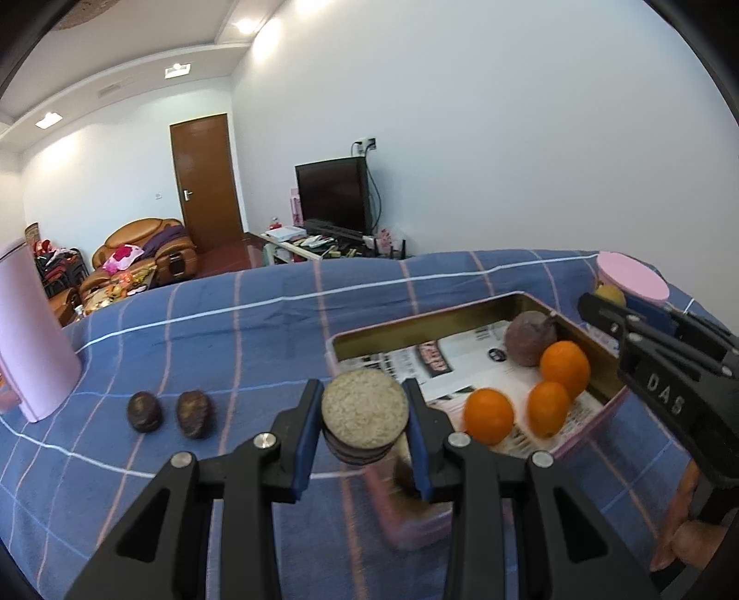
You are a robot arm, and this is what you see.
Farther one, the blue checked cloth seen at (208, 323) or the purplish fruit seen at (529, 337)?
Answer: The blue checked cloth, it's more distant.
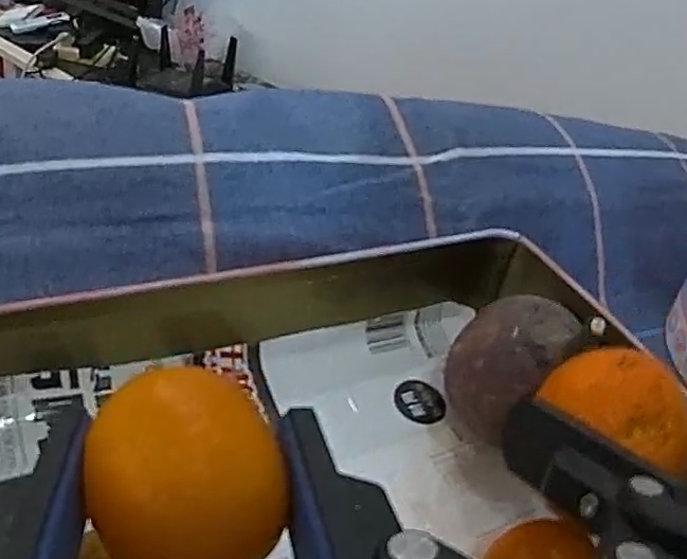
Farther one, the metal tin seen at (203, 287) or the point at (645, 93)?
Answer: The point at (645, 93), it's more distant.
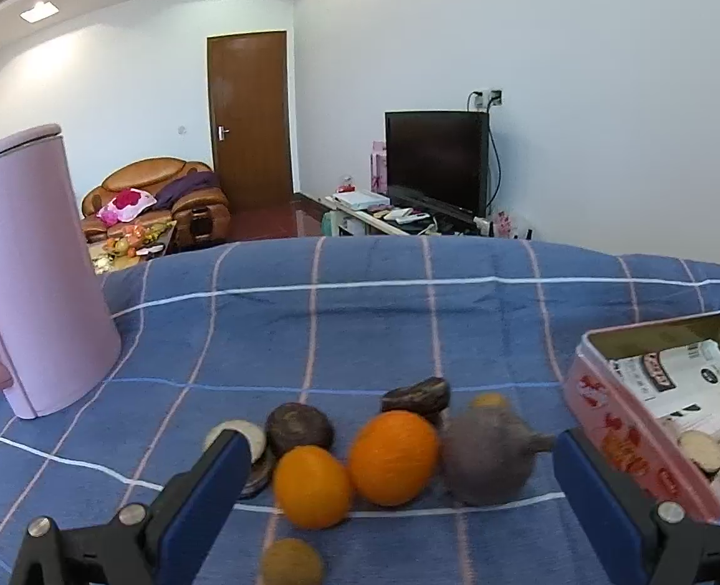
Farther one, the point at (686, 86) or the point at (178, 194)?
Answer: The point at (178, 194), it's more distant.
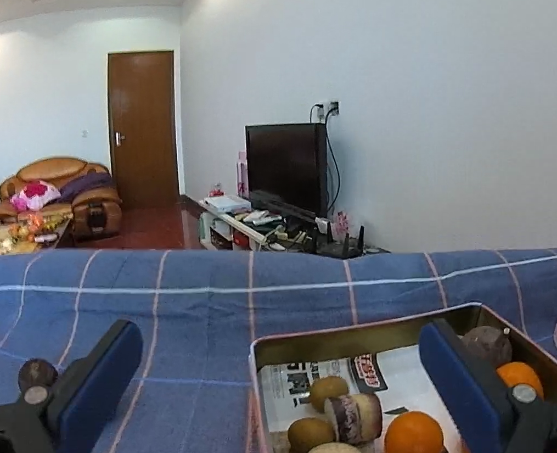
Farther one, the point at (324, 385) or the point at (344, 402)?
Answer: The point at (324, 385), it's more distant.
